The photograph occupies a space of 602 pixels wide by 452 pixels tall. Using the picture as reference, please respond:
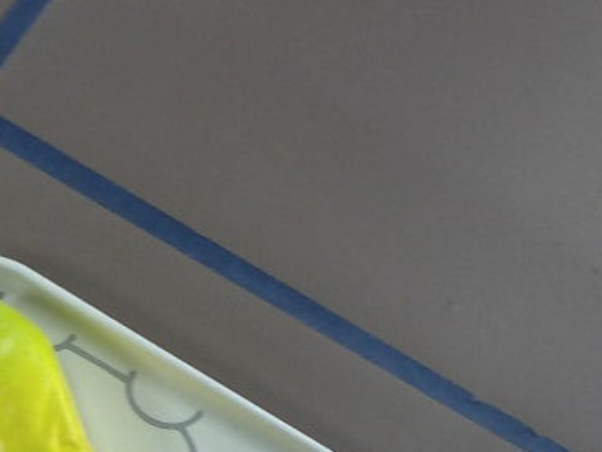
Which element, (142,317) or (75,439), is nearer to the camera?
(75,439)

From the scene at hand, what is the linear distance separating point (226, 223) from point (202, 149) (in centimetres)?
3.1

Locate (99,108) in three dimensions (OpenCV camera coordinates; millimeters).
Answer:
(-77, -45, 300)

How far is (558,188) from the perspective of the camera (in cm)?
34.0

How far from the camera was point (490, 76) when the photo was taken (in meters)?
0.341

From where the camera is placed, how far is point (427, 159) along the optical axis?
32.8 cm

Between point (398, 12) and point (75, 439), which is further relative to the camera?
point (398, 12)

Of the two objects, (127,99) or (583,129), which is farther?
(583,129)

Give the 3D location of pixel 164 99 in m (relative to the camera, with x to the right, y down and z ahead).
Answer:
(-0.054, -0.050, 0.306)

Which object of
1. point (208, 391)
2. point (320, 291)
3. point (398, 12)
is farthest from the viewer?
point (398, 12)

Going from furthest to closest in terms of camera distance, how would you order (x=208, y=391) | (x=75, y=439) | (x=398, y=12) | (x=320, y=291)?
(x=398, y=12)
(x=320, y=291)
(x=208, y=391)
(x=75, y=439)

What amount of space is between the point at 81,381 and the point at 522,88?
0.735 ft

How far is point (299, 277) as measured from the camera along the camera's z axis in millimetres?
306

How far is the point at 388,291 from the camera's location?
1.029 feet

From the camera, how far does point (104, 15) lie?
0.307 meters

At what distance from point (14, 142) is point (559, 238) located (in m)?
0.229

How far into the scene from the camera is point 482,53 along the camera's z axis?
342 millimetres

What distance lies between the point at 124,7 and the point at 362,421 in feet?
0.620

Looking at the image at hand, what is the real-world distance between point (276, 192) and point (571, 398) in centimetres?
15.5

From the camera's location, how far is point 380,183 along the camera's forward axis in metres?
0.321

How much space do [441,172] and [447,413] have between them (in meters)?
0.101

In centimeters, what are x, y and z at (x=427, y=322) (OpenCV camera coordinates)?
(5.3, 4.0, 31.5)

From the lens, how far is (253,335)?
298 mm
